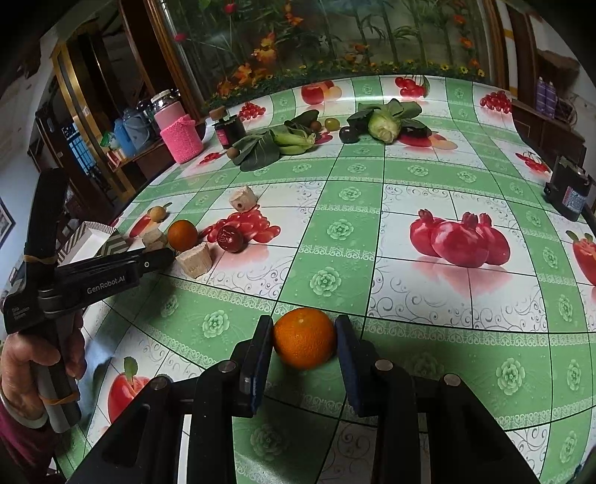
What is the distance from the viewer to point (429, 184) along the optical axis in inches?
7.46

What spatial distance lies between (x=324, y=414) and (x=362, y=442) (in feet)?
0.082

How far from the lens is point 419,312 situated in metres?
0.119

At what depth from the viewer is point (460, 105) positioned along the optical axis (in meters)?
0.280

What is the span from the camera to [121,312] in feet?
0.600

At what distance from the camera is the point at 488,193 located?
164mm

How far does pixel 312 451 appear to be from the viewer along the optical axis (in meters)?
0.085

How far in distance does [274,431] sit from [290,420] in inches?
0.43

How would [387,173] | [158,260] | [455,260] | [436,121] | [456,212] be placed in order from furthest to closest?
[436,121] > [387,173] > [158,260] > [456,212] > [455,260]

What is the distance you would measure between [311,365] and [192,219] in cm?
22.6

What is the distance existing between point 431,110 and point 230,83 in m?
1.192

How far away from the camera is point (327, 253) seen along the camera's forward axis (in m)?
0.166

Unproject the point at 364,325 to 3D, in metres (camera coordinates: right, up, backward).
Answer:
(0.037, -0.035, -0.125)

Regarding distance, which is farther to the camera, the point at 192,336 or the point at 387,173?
the point at 387,173

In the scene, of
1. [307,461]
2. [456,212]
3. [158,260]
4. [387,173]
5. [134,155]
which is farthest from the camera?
[134,155]

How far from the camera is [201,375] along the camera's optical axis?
7.0 centimetres

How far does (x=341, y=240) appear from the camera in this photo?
170 mm

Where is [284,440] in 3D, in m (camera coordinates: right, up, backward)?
(-0.008, -0.089, -0.091)

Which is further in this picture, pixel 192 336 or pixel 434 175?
pixel 434 175

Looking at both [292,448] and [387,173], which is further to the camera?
[387,173]

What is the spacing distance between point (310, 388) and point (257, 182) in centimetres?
23.5

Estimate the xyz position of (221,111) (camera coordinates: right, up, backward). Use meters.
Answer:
(-0.151, 0.296, -0.352)

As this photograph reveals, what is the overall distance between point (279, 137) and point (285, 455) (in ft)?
1.085
